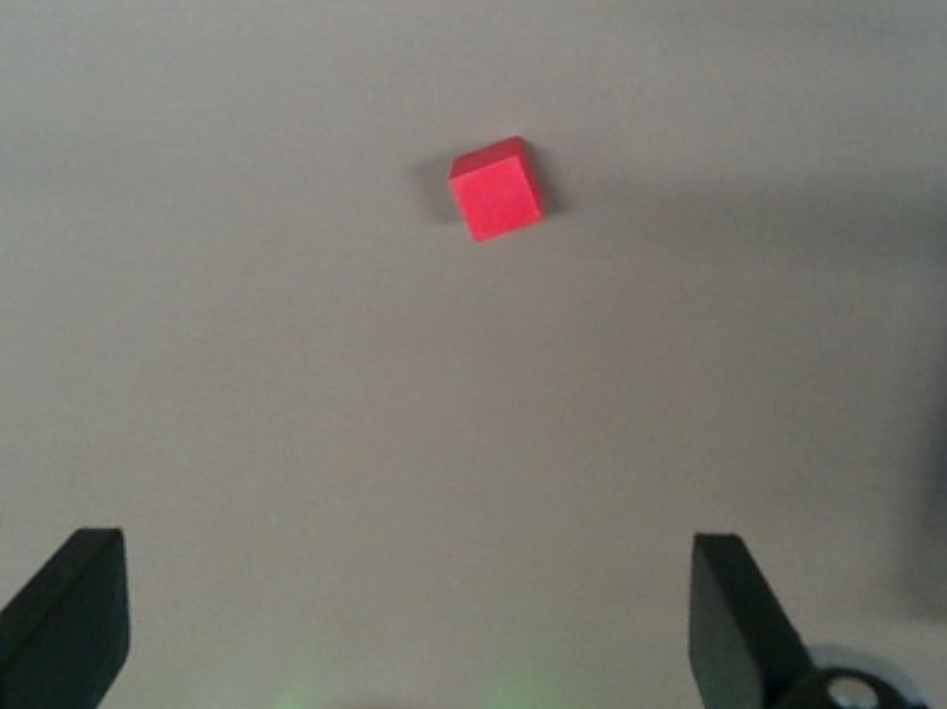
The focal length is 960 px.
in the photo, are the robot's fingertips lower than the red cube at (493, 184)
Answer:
Yes
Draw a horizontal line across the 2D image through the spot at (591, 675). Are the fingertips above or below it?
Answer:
Above
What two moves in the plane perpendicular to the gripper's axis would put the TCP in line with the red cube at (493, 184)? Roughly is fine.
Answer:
Right: 0.02 meters and up: 0.06 meters
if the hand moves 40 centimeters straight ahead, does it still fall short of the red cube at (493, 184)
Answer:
No
